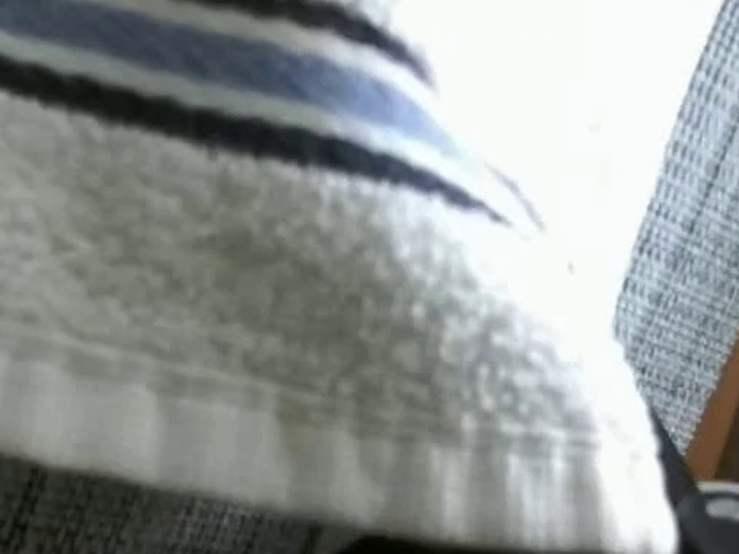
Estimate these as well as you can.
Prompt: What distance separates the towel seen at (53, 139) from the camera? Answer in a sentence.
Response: The towel seen at (53, 139) sits about 13.1 centimetres away.

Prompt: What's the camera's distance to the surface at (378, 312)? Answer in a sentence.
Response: The camera is 12.1 centimetres from the surface at (378, 312).

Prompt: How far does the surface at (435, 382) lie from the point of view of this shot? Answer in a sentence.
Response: I'd estimate 12.0 centimetres.

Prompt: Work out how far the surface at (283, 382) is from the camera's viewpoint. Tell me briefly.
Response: Looks like 12.5 centimetres.

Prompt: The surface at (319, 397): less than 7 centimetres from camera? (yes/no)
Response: No.

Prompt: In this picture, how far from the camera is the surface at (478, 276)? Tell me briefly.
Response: Approximately 12.2 centimetres.

